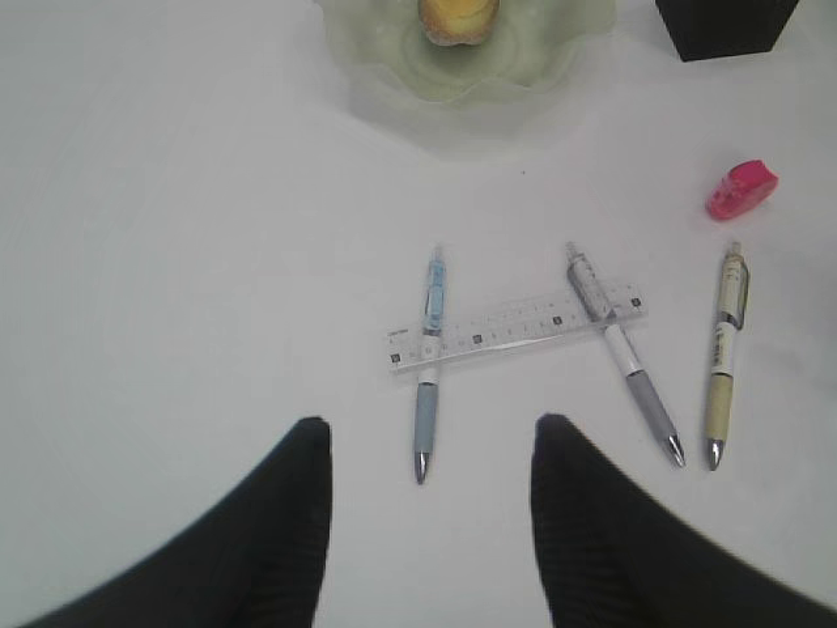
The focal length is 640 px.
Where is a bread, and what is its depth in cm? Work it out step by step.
Location: (451, 22)
Endpoints: (423, 22), (493, 22)
Apparent size = 493 − 423 = 70 px
Actual size ≈ 5.2 cm
Depth = focal length × actual size / apparent size = 640 × 5.2 / 70 = 47.5 cm
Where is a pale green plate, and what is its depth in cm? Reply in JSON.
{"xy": [375, 35], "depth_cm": 50.6}
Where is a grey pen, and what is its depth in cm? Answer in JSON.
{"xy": [591, 293], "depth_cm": 39.6}
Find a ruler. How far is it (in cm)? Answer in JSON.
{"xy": [551, 317], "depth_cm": 38.9}
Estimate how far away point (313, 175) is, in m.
0.456
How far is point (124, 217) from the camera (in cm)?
44.2
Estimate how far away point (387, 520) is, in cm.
34.6
